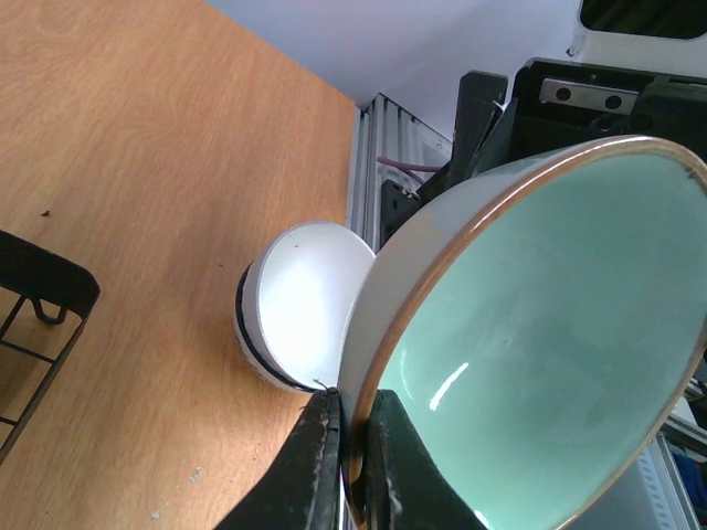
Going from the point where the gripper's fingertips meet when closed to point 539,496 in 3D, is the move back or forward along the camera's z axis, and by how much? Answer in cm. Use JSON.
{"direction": "forward", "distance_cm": 4.0}

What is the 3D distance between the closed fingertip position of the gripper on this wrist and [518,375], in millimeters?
78

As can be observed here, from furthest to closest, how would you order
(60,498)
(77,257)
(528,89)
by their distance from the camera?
1. (77,257)
2. (60,498)
3. (528,89)

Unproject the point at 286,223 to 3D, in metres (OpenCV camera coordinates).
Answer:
(-0.064, -0.039, 0.441)

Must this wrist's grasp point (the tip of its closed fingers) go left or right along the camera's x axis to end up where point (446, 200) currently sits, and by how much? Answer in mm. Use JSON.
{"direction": "right", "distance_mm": 21}

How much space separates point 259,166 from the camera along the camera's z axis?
460mm

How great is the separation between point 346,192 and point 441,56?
30.2 centimetres

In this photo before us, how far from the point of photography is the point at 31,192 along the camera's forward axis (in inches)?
12.02

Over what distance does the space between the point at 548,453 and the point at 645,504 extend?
0.583 meters

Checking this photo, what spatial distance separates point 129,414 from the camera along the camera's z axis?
27.3 centimetres

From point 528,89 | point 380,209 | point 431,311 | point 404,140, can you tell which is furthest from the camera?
point 404,140

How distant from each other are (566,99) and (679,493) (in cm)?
67.3

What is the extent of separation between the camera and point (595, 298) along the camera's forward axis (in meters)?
0.140

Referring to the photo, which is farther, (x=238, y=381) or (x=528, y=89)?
(x=238, y=381)

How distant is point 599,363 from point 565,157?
3.73 inches

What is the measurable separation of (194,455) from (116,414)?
0.185 feet

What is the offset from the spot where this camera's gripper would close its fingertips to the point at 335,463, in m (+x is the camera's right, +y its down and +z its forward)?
(-0.003, -0.002, -0.027)

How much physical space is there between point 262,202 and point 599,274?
34.9cm

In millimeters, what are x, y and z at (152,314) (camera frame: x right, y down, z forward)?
(-144, 38, 314)

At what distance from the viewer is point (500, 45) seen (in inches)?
25.28

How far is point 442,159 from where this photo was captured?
28.78 inches

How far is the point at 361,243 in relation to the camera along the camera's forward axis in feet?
1.105

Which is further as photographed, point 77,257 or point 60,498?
point 77,257

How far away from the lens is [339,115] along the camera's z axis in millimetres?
612

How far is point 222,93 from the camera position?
48.4 cm

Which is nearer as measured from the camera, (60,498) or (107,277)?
(60,498)

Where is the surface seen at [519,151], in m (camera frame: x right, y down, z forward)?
(0.083, -0.054, 0.211)
